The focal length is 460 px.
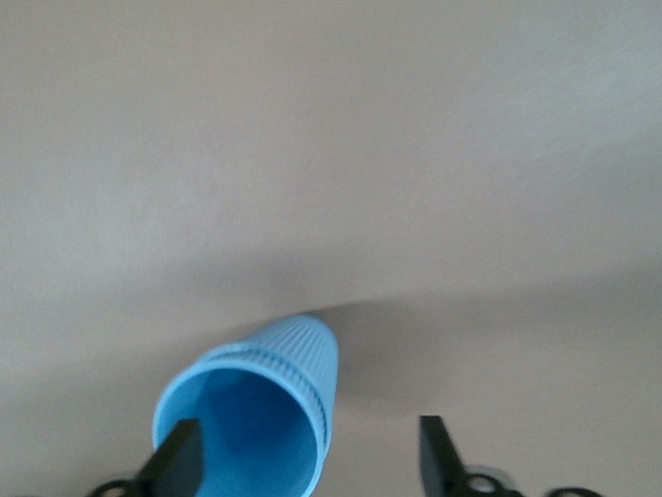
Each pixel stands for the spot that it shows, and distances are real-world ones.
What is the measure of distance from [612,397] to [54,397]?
42.4cm

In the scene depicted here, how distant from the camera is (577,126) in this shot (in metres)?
0.28

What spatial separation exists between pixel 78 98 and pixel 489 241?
1.002ft

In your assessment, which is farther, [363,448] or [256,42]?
[363,448]

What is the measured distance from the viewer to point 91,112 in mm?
337

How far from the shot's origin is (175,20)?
316 mm

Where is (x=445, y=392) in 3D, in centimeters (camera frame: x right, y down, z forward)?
(8.0, 10.1, 32.0)

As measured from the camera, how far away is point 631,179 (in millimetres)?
280

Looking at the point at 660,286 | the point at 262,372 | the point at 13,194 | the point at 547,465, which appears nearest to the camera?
the point at 262,372

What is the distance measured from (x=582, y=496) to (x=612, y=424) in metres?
0.26

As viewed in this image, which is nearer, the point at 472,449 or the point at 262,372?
the point at 262,372

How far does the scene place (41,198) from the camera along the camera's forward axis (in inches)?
13.95

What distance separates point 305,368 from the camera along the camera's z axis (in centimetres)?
22.5

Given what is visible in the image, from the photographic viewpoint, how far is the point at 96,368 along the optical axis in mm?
367

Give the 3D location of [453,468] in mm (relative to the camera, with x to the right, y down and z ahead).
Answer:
(31, 57, 116)

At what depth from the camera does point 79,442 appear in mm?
380

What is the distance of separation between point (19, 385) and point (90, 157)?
203 millimetres

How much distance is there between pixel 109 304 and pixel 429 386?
0.25 m

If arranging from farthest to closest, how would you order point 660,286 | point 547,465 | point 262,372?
point 547,465 > point 660,286 > point 262,372

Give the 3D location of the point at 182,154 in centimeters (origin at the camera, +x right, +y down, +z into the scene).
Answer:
(-10.4, -6.6, 32.9)

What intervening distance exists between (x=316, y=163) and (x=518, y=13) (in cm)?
15.2

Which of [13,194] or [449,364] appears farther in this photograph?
[13,194]

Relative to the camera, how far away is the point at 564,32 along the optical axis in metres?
0.28
